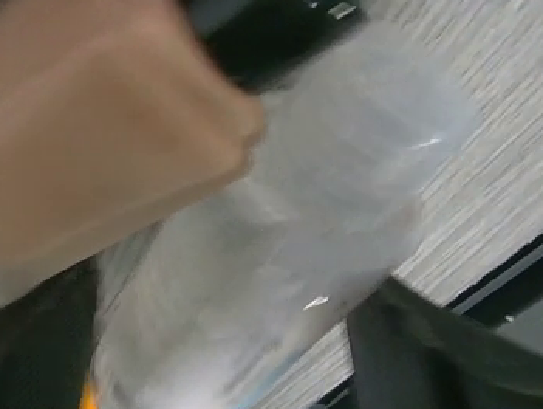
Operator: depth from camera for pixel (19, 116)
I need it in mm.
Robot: approximately 78 mm
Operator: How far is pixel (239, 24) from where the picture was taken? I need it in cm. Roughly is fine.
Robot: approximately 8 cm
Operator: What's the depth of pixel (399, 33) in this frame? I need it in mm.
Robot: approximately 110 mm
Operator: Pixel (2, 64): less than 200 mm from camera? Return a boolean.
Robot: true
